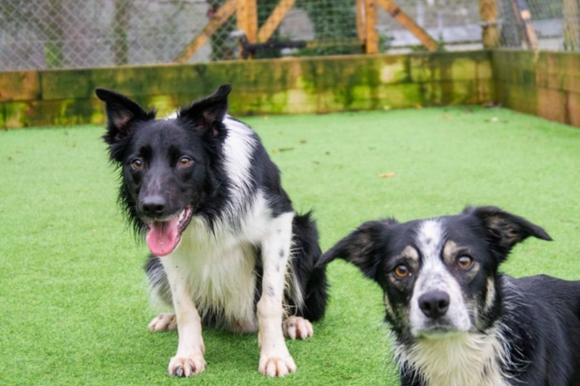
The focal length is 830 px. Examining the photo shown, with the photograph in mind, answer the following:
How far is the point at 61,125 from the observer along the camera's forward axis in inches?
423

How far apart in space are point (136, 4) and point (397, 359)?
8984mm

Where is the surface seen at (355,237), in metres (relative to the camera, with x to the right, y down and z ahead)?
(0.24, 0.17, 3.12)

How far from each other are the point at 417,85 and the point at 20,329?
8.16 m

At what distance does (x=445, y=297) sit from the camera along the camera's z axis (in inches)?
106

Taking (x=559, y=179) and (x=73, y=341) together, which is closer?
(x=73, y=341)

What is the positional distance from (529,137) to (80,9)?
6.10 metres

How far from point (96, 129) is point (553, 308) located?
26.3 feet

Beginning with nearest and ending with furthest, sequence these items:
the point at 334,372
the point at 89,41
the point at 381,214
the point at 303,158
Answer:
1. the point at 334,372
2. the point at 381,214
3. the point at 303,158
4. the point at 89,41

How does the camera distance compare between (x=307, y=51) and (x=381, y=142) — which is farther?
(x=307, y=51)

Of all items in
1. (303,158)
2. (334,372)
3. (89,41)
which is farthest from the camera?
(89,41)

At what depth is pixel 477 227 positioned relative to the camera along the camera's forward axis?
3023mm

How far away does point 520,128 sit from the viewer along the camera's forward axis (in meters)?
9.11

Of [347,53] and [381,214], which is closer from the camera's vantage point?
[381,214]

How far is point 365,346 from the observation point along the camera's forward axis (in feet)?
11.9

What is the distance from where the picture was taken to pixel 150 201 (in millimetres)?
3305

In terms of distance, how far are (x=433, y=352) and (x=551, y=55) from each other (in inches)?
274

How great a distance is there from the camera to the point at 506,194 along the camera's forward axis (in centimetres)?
618

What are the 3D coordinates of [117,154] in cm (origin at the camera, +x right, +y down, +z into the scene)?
(-75, -17, 365)

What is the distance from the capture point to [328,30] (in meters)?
11.7

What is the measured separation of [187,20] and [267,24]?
113 cm

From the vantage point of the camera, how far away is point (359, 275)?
14.8ft

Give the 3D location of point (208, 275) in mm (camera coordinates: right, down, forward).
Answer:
(-372, 375, 3805)
